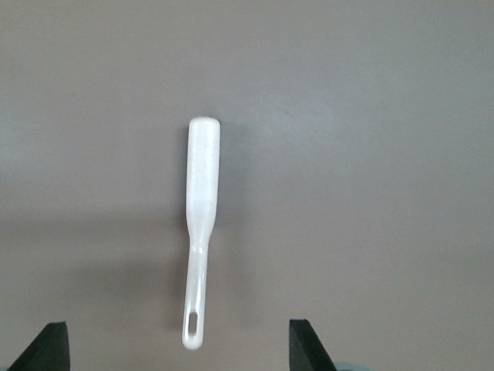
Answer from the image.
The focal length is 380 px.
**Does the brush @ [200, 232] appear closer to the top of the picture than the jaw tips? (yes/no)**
Yes.

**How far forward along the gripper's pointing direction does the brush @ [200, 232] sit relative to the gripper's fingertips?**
I'd say 30.4 centimeters.

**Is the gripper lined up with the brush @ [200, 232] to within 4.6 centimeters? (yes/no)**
yes

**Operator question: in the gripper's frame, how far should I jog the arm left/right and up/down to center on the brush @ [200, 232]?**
The gripper should go 0.9 centimeters to the right and 2.9 centimeters down.

